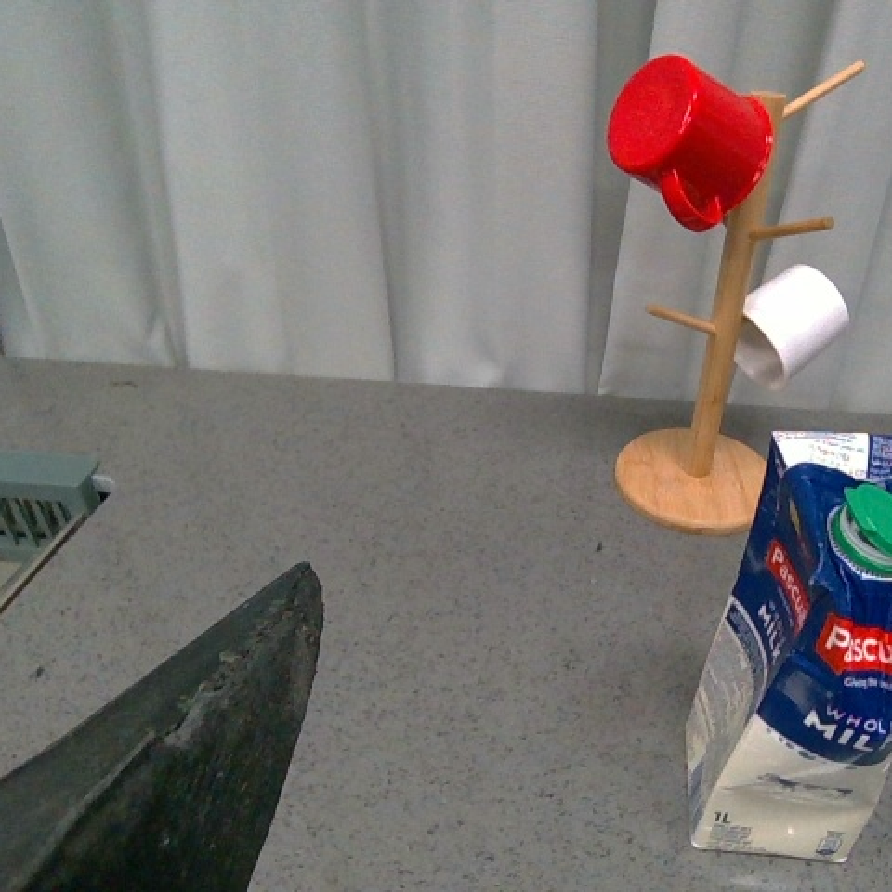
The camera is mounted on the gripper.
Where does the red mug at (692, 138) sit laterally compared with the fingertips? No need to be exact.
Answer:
right 6 centimeters
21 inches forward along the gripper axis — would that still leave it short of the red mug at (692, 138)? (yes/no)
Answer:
no
